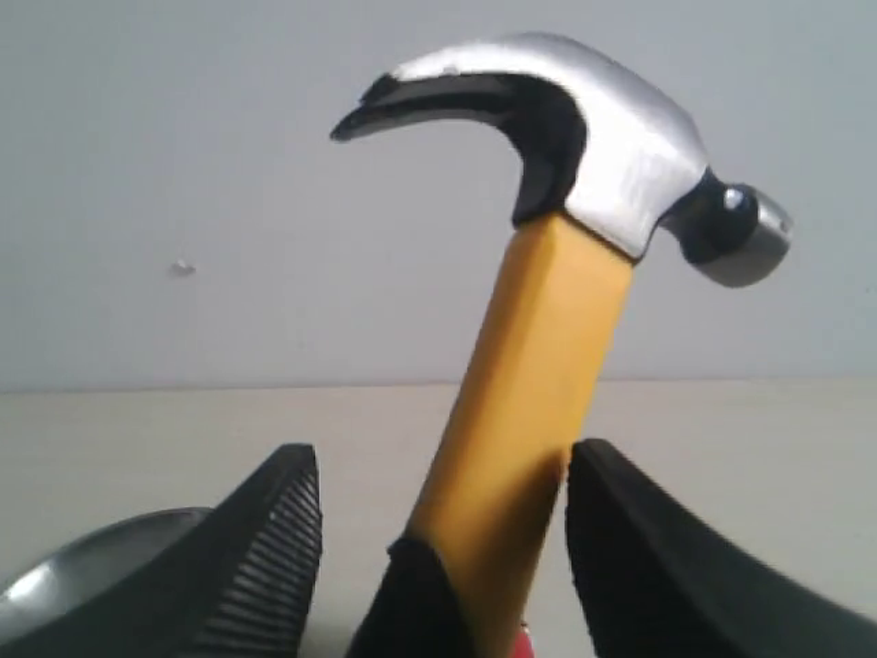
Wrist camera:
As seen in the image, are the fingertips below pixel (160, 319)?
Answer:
Yes.
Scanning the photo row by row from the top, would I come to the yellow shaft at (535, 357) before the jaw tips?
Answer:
Yes.
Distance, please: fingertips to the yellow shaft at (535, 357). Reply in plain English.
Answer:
The straight-line distance between the gripper tips and the yellow shaft at (535, 357) is 2.9 cm.
